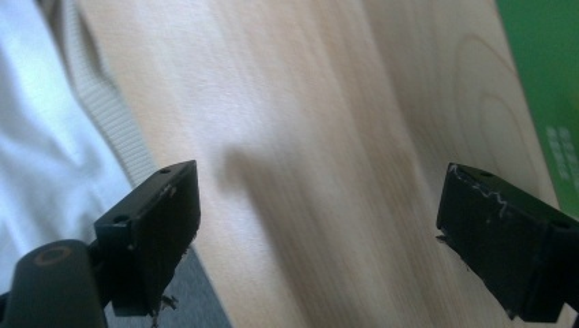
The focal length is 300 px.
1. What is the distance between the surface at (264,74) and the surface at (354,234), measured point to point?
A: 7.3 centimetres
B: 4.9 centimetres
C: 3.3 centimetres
A
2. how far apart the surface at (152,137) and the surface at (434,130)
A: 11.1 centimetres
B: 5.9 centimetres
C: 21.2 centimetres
A
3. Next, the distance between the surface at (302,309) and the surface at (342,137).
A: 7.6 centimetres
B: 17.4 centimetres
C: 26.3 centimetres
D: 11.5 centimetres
A
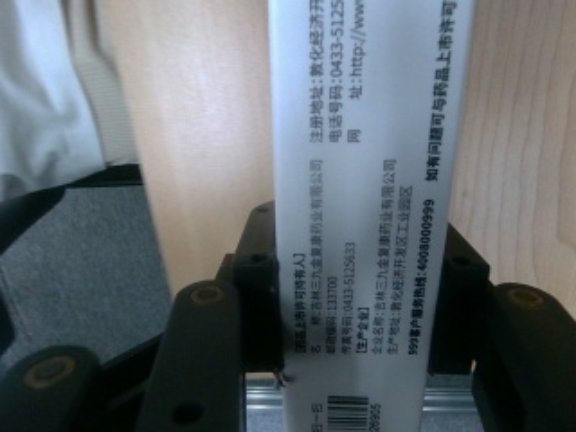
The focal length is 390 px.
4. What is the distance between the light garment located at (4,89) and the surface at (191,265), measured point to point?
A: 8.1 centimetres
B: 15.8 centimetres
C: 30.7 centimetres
B
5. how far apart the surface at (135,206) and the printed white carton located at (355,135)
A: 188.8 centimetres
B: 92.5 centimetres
B
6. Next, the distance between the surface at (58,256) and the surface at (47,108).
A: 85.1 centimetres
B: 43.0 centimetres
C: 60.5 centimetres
A
